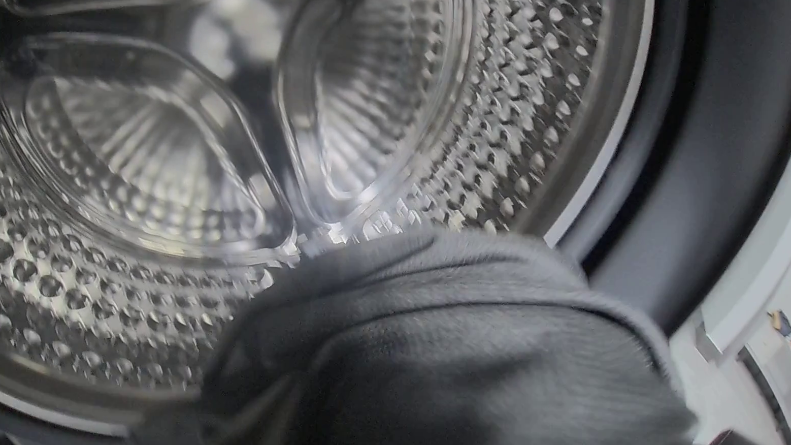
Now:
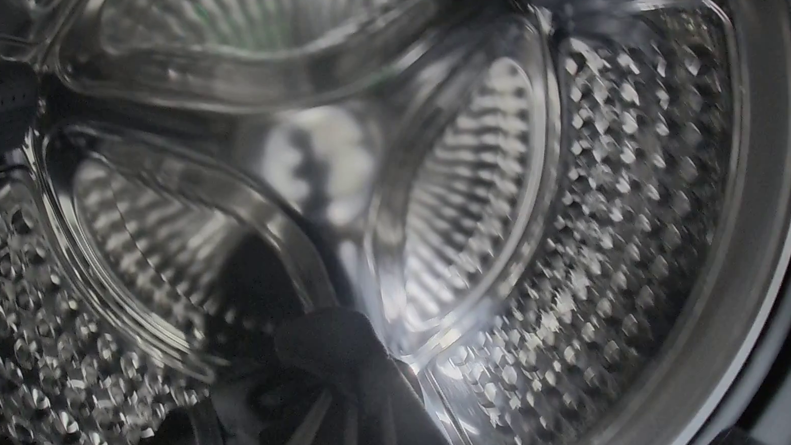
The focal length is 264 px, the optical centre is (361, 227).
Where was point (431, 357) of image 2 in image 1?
[361, 227]
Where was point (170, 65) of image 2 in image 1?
out of view
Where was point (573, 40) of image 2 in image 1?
out of view
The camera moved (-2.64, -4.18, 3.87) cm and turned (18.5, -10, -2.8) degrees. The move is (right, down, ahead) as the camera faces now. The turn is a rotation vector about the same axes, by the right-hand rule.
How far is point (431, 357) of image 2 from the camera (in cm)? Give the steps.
In image 1: (361, 227)
Lens distortion: too large to triangulate
Depth ≈ 28.8 cm
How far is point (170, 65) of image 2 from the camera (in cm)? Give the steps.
In image 1: out of view, so can't triangulate
Depth ≈ 14.3 cm
